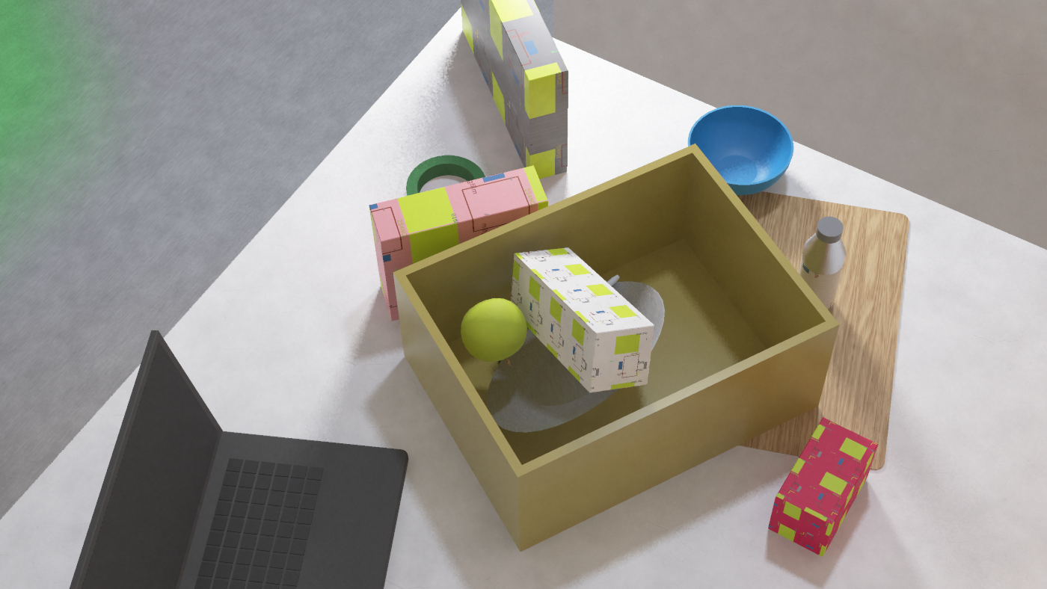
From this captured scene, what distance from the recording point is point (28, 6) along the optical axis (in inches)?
143.22

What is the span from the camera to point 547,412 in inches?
70.21

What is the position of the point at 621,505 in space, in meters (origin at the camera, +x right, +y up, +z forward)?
(0.111, -0.241, 1.813)

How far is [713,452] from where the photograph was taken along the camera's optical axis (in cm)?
183.4

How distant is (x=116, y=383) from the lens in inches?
119.48

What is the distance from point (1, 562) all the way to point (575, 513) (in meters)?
0.65

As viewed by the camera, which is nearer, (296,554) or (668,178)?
(296,554)

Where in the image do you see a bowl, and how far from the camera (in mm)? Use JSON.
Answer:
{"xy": [744, 146], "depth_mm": 2112}

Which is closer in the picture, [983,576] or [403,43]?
[983,576]

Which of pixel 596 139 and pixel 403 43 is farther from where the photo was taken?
pixel 403 43

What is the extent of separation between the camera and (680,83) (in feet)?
8.48

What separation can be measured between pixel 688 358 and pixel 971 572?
0.41 metres

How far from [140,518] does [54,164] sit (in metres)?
1.87

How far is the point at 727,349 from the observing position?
1929mm

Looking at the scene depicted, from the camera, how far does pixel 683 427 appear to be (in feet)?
5.73

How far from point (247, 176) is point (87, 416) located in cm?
63.3

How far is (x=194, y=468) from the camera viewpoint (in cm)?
178.6

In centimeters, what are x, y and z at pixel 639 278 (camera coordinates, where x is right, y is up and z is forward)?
(14.5, 2.0, 199.4)

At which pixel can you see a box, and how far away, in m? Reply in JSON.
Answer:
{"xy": [822, 486], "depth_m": 1.735}
